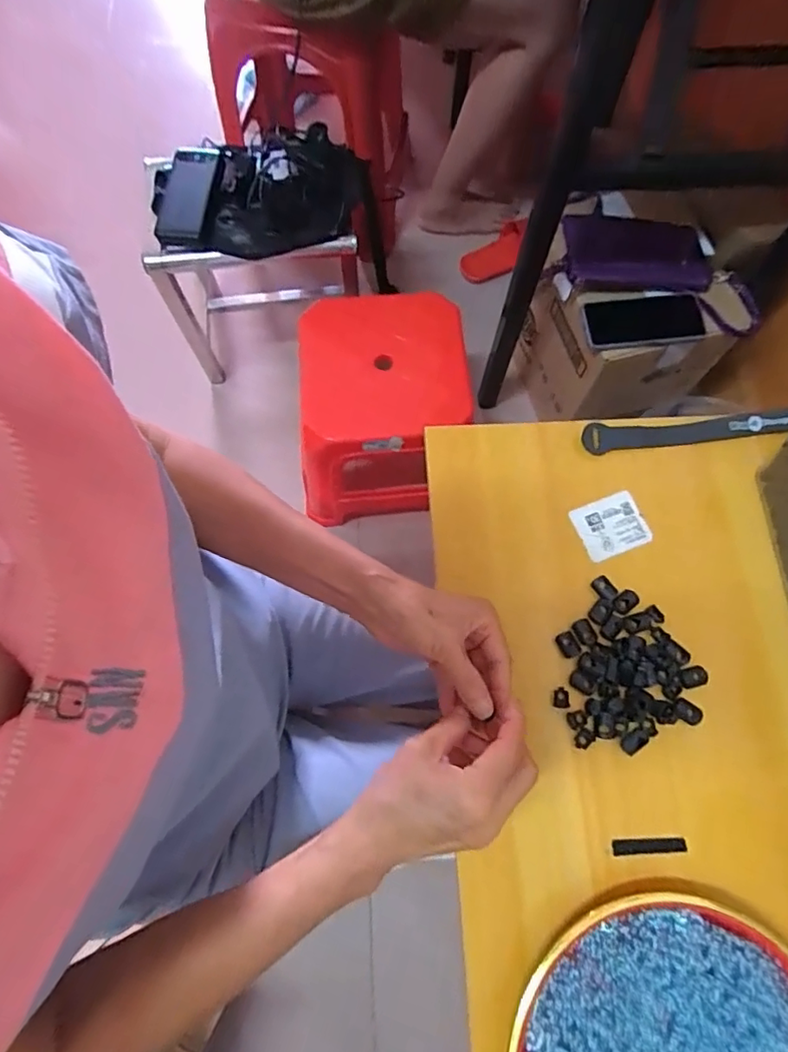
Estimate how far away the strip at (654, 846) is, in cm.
39.4
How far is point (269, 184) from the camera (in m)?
0.73
